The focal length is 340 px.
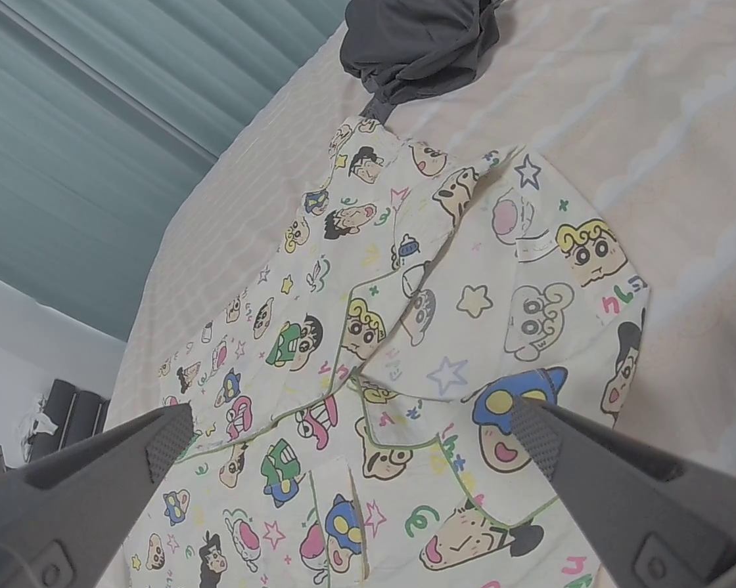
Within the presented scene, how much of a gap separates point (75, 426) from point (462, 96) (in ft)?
8.076

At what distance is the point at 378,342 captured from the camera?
0.853 feet

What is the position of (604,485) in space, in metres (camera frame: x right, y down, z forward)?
(0.049, 0.041, 0.059)

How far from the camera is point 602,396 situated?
14.0 centimetres

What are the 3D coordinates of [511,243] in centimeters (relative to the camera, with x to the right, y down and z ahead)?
(9.6, -3.1, 21.7)

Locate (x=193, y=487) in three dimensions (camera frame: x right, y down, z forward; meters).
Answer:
(-0.189, 0.224, 0.333)

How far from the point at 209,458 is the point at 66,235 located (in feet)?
6.375

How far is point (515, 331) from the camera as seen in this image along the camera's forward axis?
0.192m

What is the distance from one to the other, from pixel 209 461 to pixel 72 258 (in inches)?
79.52

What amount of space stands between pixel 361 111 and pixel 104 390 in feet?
7.852

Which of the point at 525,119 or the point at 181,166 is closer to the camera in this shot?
the point at 525,119

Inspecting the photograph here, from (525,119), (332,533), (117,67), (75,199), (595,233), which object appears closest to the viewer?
(595,233)

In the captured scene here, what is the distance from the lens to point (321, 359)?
28.0 cm

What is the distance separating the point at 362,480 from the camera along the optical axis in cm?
21.6

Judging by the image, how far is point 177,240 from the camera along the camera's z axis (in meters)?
1.045

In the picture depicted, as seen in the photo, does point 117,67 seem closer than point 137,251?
Yes

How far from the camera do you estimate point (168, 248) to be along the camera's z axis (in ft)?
3.584

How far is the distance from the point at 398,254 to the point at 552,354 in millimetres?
142

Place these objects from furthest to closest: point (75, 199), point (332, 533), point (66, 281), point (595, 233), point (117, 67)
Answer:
1. point (66, 281)
2. point (75, 199)
3. point (117, 67)
4. point (332, 533)
5. point (595, 233)

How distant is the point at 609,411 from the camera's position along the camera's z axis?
5.49 inches

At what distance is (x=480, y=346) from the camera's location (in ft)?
0.668

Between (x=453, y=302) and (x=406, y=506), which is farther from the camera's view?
(x=453, y=302)

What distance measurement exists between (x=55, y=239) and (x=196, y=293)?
1.664 meters
